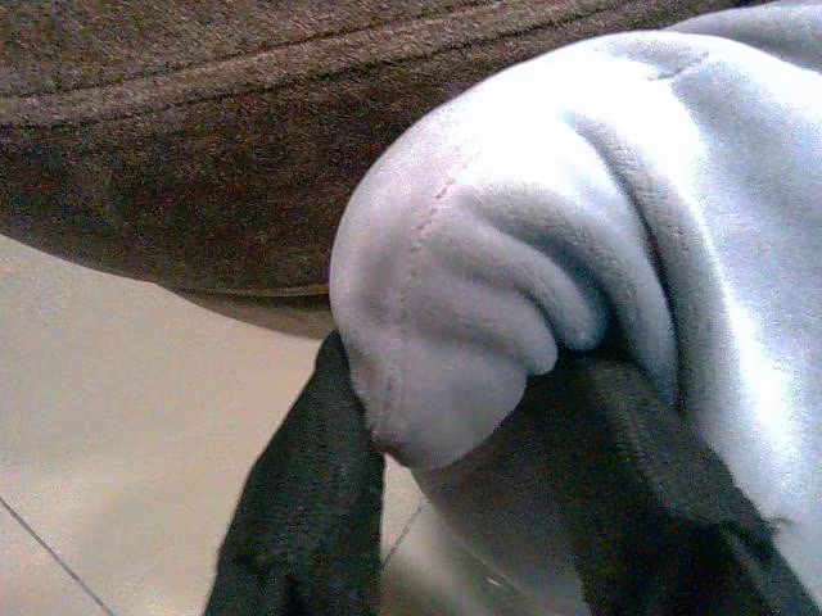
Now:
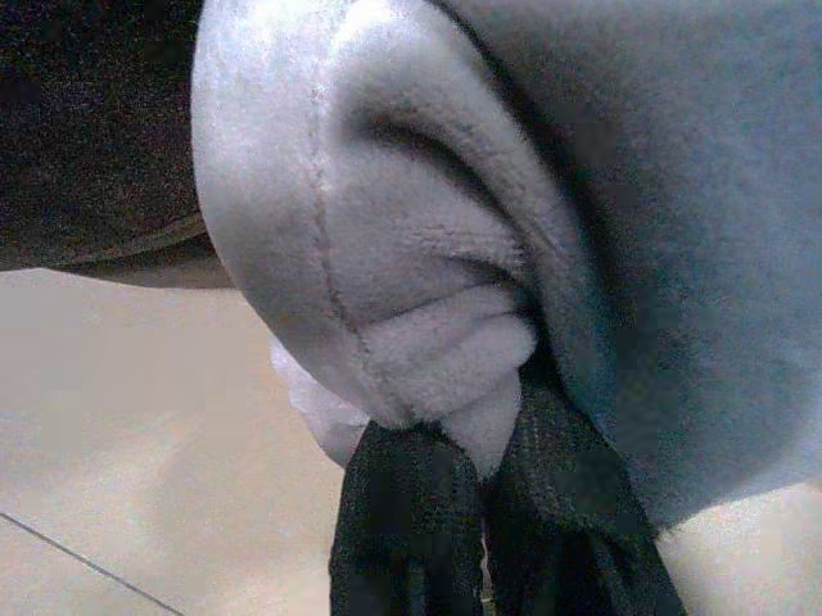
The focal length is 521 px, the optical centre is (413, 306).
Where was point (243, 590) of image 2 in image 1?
out of view
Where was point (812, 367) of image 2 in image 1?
out of view
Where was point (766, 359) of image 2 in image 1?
out of view
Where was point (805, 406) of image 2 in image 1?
out of view
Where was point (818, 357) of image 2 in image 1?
out of view
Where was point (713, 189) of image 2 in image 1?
out of view
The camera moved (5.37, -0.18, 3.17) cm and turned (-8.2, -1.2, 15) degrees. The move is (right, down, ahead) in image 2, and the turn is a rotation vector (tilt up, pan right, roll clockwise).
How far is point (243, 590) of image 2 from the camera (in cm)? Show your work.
In image 1: out of view, so can't triangulate
Estimated depth ≈ 42.5 cm
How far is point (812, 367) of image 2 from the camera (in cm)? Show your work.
In image 1: out of view, so can't triangulate
Estimated depth ≈ 6.5 cm
